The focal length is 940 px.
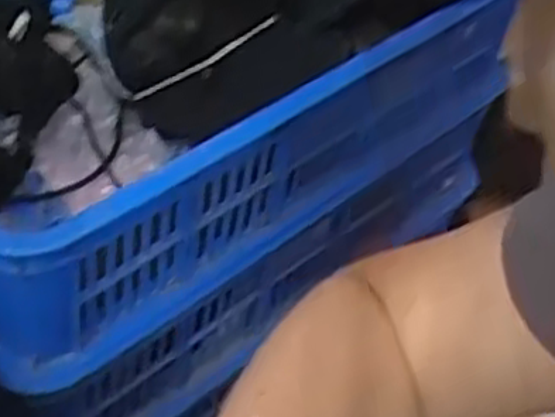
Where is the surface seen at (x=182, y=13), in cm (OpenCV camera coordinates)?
(-6.6, -13.6, 64.9)

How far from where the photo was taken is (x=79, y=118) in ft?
2.40

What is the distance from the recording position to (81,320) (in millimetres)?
633

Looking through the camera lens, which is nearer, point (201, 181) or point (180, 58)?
point (201, 181)

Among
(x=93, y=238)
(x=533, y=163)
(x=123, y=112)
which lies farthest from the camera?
(x=533, y=163)

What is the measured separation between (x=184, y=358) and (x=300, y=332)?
430 millimetres

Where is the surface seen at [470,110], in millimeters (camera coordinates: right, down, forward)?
(175, -89, 863)

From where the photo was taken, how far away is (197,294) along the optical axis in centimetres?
69.5

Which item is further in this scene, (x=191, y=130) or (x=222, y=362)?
(x=222, y=362)

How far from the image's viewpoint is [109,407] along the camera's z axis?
28.77 inches

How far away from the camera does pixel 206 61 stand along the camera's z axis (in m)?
0.71

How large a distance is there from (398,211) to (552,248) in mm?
557

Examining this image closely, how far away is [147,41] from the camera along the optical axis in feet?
2.18

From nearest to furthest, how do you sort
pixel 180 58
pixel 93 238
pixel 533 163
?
pixel 93 238 < pixel 180 58 < pixel 533 163

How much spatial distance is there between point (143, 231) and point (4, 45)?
0.23 meters

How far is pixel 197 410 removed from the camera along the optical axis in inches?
32.31

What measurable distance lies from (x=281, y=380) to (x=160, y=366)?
0.43m

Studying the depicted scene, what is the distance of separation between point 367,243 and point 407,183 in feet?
0.22

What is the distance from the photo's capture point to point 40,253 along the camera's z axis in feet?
1.80

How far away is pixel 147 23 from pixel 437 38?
0.23 meters

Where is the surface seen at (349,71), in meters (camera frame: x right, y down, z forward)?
(0.051, -0.096, 0.663)

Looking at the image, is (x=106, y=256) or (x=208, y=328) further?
(x=208, y=328)

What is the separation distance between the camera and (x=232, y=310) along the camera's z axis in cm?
78.4
